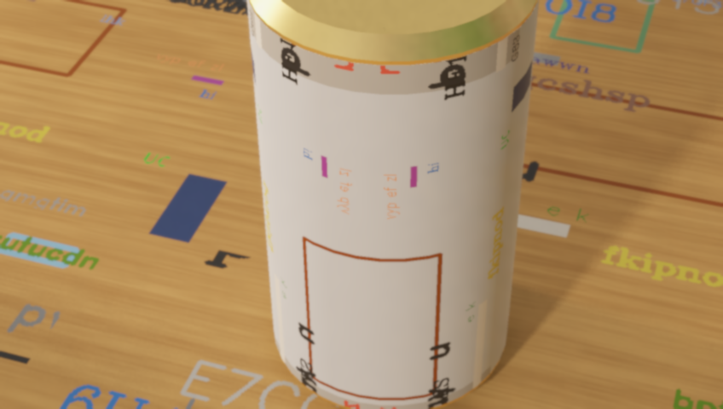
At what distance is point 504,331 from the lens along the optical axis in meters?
0.348

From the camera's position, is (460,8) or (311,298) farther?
(311,298)

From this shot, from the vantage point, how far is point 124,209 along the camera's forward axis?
40.8 cm

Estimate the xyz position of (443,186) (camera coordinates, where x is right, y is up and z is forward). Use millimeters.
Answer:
(19, 4, 288)

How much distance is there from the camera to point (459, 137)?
280 mm

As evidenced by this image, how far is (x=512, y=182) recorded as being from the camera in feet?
1.007

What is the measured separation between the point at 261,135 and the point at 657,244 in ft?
0.484

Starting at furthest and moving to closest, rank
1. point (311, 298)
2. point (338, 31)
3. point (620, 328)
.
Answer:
point (620, 328)
point (311, 298)
point (338, 31)

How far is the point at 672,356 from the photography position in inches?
14.11

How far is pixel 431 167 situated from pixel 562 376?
0.323 ft

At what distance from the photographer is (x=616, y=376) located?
353 millimetres

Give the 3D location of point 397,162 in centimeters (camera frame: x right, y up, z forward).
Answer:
(0.8, 0.9, 28.1)

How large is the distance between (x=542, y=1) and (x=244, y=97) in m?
0.128

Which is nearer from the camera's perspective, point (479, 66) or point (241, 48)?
point (479, 66)

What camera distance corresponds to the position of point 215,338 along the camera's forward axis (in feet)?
1.199

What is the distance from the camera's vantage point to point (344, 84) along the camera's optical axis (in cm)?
26.9

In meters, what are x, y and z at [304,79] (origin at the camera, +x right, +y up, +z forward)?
(-0.012, 0.027, 0.274)

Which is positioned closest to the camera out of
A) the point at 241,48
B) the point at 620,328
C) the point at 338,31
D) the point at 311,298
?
the point at 338,31

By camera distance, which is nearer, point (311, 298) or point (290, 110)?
point (290, 110)

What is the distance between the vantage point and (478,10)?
27.0 centimetres

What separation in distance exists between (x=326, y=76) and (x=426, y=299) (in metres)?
0.069

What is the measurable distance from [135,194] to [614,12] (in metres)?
0.200

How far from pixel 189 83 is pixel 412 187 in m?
0.192
